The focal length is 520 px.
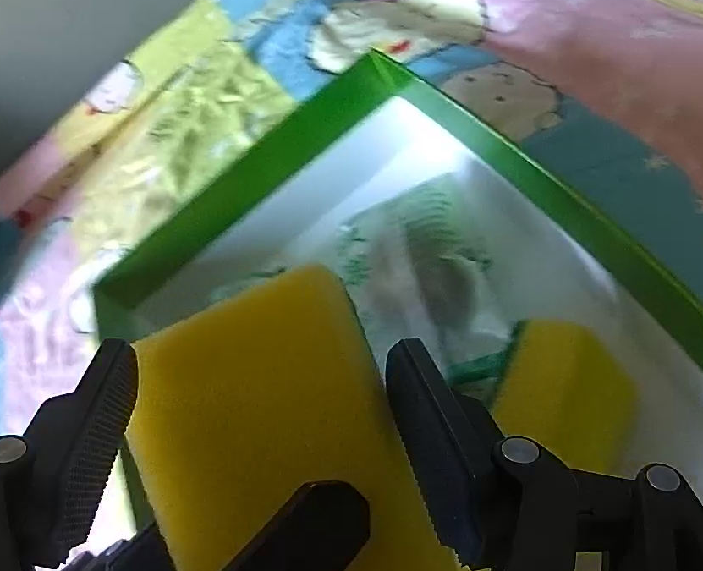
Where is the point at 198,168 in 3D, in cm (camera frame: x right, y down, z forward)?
(-11.8, -9.0, 38.5)

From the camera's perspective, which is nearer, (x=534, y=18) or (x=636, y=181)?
(x=636, y=181)

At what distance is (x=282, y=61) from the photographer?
40.1cm

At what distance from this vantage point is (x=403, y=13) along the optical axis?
1.263ft

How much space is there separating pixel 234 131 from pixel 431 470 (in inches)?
13.59

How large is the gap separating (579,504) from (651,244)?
0.17 m

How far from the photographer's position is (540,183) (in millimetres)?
172

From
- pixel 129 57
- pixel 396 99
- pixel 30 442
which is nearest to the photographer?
pixel 30 442

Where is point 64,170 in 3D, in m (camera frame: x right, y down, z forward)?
(-0.331, -0.129, 0.530)

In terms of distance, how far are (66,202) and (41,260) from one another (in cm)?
8.8

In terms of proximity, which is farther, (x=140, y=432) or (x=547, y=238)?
(x=547, y=238)

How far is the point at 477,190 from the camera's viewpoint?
0.23 m

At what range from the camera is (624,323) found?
18.7 centimetres

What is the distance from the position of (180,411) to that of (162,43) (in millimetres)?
491

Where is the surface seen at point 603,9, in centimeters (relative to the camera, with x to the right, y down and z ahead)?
(17.4, -16.9, 27.9)

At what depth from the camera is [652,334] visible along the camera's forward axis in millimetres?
166

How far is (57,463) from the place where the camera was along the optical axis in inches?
2.85

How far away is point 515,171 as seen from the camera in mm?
186

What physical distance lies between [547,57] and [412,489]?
11.29 inches

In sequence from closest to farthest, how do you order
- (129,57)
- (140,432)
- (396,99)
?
(140,432) < (396,99) < (129,57)

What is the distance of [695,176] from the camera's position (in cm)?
21.5

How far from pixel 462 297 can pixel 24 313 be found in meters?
0.41

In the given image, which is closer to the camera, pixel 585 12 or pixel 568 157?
pixel 568 157
